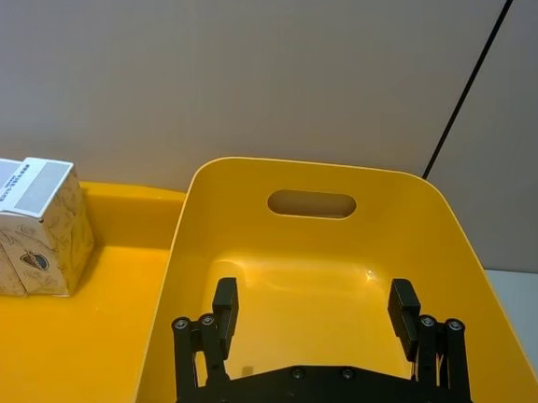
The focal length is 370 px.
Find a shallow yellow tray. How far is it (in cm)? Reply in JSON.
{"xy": [314, 275], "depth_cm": 37.2}
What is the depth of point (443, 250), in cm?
29.6
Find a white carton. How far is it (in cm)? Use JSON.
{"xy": [40, 219], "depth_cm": 24.7}
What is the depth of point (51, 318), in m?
0.299
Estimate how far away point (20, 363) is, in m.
0.272
